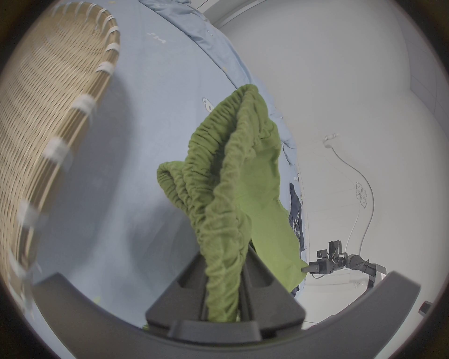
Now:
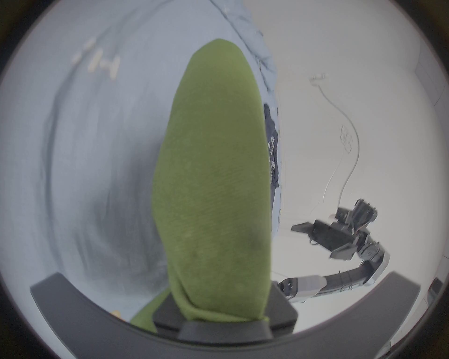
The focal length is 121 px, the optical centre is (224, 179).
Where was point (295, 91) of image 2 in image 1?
[311, 155]
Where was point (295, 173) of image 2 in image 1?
[317, 233]
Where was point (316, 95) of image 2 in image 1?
[331, 156]
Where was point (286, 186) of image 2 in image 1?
[311, 246]
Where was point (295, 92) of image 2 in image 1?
[312, 156]
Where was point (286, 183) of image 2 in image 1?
[310, 243]
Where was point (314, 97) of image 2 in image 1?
[329, 158]
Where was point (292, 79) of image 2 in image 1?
[307, 143]
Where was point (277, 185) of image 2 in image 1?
[303, 249]
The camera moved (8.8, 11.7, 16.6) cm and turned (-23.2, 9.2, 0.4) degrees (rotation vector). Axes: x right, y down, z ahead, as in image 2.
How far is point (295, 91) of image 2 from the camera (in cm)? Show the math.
In image 1: (311, 155)
Lens distortion: too large to triangulate
Estimated depth: about 87.0 cm
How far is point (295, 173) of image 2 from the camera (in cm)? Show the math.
In image 1: (317, 233)
Lens distortion: too large to triangulate
Estimated depth: about 82.8 cm
